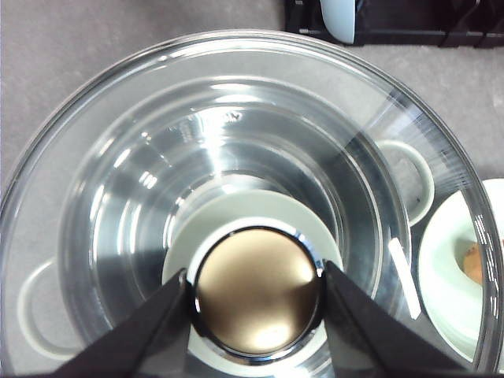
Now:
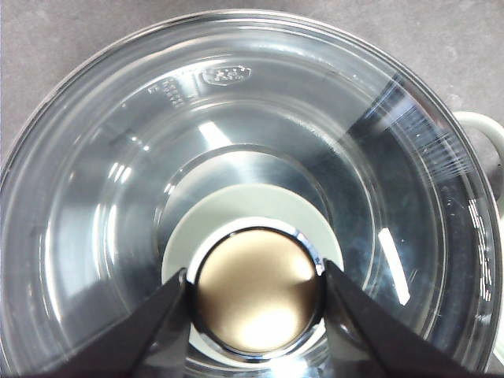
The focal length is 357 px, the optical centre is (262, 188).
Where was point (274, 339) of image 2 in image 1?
moved
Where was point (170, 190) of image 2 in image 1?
[180, 203]
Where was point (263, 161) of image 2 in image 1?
[253, 182]
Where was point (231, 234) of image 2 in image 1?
moved
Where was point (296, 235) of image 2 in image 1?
moved
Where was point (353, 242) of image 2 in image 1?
hidden
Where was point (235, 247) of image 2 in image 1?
moved
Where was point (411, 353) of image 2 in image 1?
on the gripper
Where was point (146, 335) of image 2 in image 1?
on the gripper
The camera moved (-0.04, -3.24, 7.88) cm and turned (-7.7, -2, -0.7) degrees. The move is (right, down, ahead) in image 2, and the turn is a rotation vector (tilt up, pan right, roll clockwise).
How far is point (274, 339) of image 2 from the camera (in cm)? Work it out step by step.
Match in image 1: it moved, so can't triangulate
Depth by eye ≈ 11.1 cm
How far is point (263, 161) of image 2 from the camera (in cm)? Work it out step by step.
Match in image 1: (253, 182)
Lens distortion: small
With the camera's turn undone = (253, 182) rotated by (7.7, 2, 0.7) degrees = (266, 134)
Shift in y = 134 − 161 = -27 px
Pixels from centre = 134 − 188 = -54 px
Depth = (focal length × move down − pixels from centre × move ahead) / shift = (357 × (-3.24) − (-54) × 7.88) / (-27) = (-1156.68 − (-425.52)) / (-27) = -731.16 / (-27) = 27.1 cm
